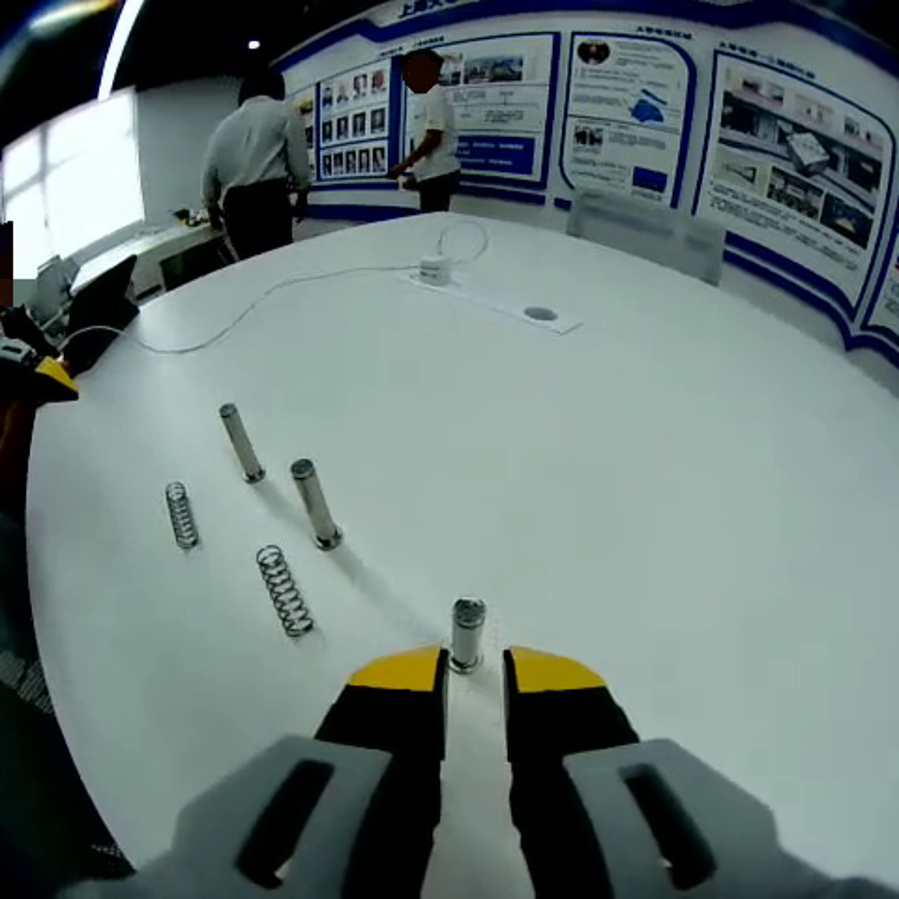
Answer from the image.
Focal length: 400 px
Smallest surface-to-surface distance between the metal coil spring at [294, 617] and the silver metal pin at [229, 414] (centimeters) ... 5.9
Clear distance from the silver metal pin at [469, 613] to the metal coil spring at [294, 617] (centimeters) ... 7.1
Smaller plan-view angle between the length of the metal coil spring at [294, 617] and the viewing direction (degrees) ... 33
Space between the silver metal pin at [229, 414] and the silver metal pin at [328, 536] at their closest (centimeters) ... 7.0
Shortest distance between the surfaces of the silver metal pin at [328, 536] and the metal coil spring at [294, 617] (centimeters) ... 1.9
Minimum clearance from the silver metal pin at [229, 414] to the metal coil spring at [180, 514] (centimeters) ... 4.5
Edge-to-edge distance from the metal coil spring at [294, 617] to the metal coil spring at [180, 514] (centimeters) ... 4.5
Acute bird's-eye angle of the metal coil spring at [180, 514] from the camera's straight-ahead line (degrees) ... 40
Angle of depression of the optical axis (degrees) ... 42
